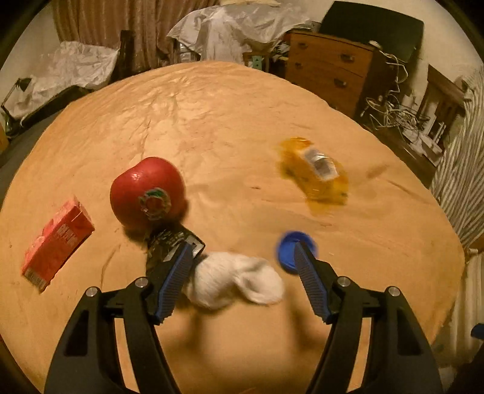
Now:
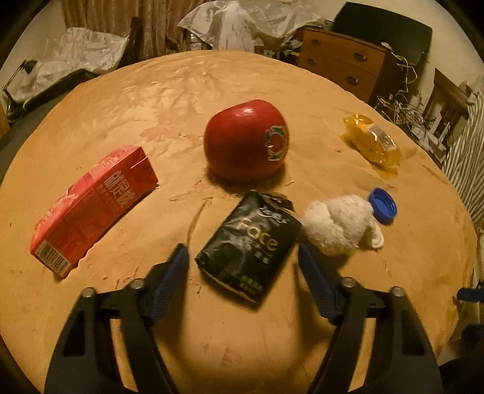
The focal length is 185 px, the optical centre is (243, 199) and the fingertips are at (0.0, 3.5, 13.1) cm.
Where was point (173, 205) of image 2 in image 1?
[98, 248]
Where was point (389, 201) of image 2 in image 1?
[310, 245]
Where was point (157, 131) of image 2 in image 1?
[108, 171]
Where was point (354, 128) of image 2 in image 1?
[286, 156]
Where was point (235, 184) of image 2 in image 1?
[136, 233]
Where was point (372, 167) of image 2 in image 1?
[307, 200]
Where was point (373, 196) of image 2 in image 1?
[284, 241]
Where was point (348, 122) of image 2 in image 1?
[282, 149]
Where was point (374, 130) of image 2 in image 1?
[310, 156]
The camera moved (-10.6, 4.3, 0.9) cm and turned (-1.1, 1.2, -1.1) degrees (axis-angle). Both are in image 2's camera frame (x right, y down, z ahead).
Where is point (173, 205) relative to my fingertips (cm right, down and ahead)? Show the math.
Same point in image 1: (98, 248)
Lens distortion: too large to triangulate
Estimated depth ≈ 14.2 cm
Right of the camera ≈ -5.6 cm
Down from the camera ≈ 0.5 cm
From the fingertips = (right, down, depth) − fingertips = (-5.6, 0.5, 14.2) − (0.0, 3.5, 13.1) = (-5.6, -3.0, 1.1) cm
Between the fingers? no
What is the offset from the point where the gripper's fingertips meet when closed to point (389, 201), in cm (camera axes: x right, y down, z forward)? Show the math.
Same point in image 1: (310, 245)
Lens distortion: too large to triangulate
Estimated depth ≈ 16.0 cm
Right of the camera ≈ 16.5 cm
Down from the camera ≈ 0.3 cm
From the fingertips = (right, down, depth) − fingertips = (16.5, 0.3, 16.0) − (0.0, 3.5, 13.1) = (16.5, -3.2, 2.9) cm
Between the fingers? no
